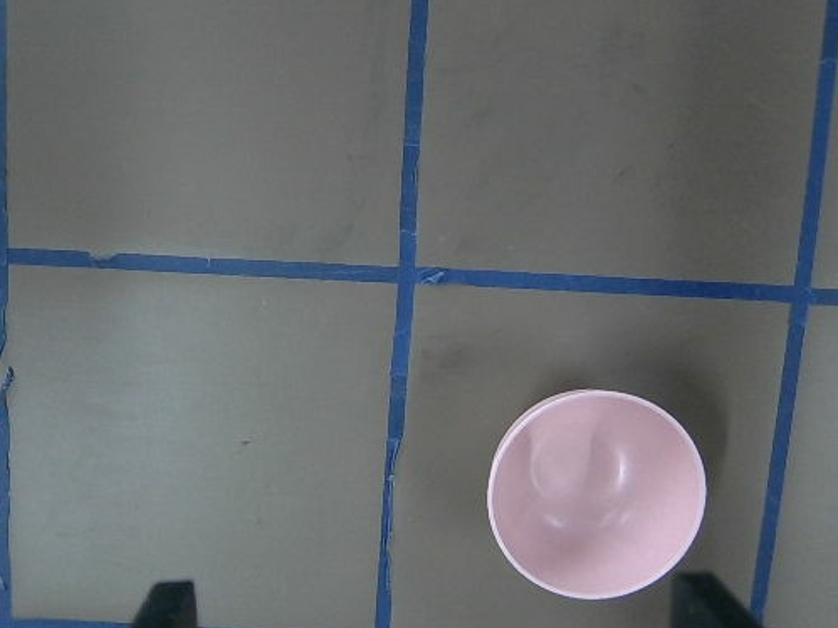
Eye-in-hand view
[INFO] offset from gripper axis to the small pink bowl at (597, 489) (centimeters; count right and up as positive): [12.4, -8.2]
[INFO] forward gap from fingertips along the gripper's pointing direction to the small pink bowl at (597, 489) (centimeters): 31.3
